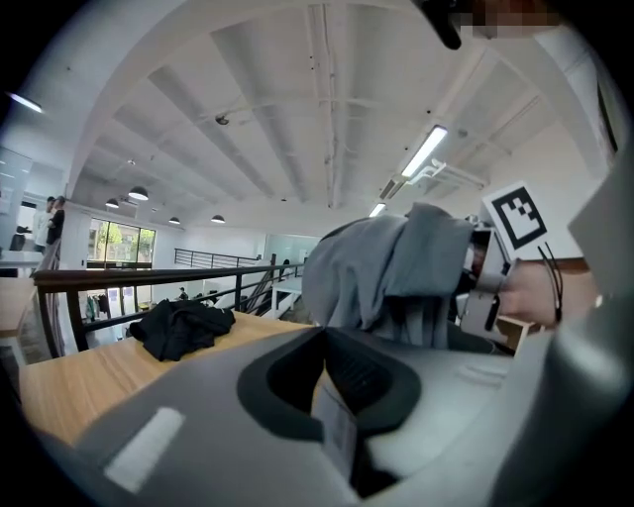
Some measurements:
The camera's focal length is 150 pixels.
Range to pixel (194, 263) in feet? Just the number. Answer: 19.4
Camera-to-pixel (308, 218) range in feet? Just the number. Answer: 19.0
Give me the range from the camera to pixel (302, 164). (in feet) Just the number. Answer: 11.9
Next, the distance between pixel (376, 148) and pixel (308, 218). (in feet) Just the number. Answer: 12.2
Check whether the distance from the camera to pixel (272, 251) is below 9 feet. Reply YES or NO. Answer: NO
